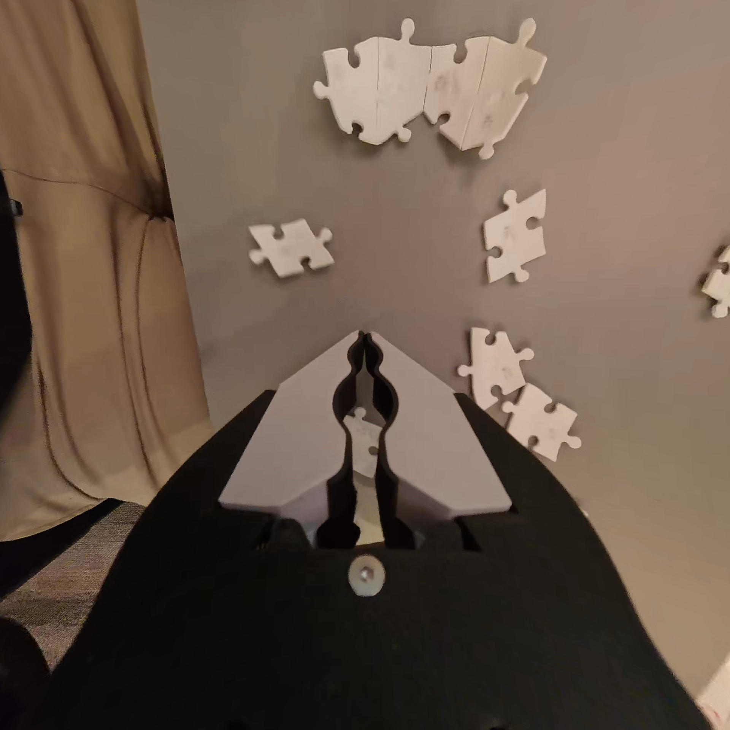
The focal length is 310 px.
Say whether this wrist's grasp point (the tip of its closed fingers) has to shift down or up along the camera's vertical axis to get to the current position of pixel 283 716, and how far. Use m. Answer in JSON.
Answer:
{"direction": "down", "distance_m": 0.057}

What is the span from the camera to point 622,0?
4.83 inches

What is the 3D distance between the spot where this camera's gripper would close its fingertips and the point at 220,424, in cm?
9.6

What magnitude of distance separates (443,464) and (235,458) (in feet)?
0.163

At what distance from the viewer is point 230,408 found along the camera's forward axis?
0.552ft

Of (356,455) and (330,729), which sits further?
(356,455)

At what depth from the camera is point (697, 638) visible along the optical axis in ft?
0.514

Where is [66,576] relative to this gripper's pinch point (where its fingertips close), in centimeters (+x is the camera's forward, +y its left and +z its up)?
(96.1, 108.6, -78.6)

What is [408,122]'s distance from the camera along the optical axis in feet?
0.453

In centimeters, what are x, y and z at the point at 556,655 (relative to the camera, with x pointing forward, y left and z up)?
(4.2, -2.6, -4.0)

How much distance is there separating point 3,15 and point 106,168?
3.24 inches

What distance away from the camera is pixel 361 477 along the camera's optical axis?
16.5cm

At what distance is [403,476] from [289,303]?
11.4cm

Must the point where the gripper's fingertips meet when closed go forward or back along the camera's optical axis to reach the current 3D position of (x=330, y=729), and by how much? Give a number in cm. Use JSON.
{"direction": "back", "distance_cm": 11.6}

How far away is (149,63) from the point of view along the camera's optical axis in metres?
0.147

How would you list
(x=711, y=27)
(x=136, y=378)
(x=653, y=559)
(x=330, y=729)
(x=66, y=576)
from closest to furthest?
(x=330, y=729) < (x=711, y=27) < (x=653, y=559) < (x=136, y=378) < (x=66, y=576)

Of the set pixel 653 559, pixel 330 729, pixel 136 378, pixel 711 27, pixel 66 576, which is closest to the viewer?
pixel 330 729

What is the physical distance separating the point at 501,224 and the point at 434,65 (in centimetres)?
7.4

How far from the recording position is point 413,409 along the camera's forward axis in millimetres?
89

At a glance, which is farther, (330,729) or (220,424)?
(220,424)

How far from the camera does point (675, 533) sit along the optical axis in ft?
0.495

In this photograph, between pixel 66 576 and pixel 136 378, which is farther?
pixel 66 576

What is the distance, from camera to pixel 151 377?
0.203 metres

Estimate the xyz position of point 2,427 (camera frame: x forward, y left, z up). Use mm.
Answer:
(185, 219, -38)

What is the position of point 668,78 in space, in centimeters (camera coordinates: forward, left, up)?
(12.5, -12.4, 11.7)

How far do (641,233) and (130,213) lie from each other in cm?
30.6

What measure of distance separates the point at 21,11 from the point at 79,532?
16.50 inches
